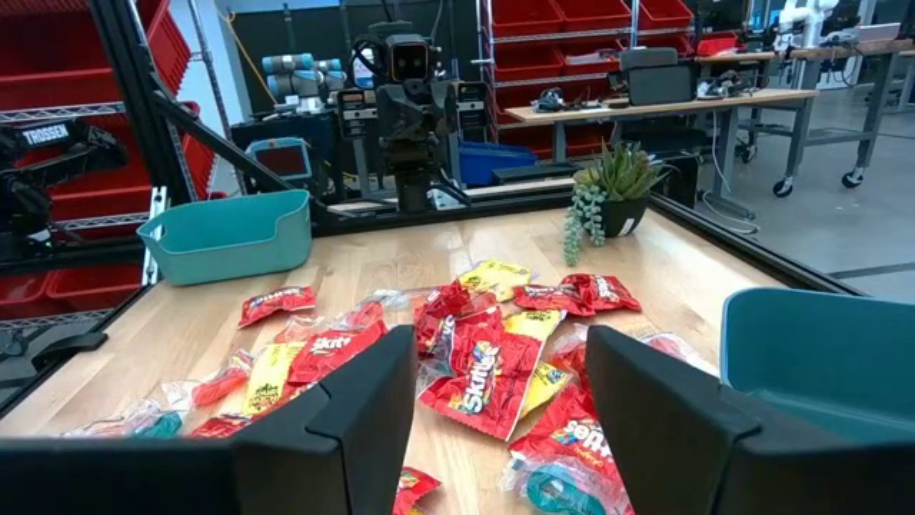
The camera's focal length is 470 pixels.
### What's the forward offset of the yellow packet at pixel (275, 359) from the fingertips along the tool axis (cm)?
around 24 centimeters

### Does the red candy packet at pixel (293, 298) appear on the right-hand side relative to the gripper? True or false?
false

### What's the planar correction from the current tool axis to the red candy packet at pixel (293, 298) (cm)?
left 20 centimeters; down 16 centimeters

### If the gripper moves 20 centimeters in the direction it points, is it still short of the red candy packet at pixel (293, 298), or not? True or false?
true

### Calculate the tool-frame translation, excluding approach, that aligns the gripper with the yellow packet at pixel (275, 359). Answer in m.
left 0.17 meters; down 0.16 meters

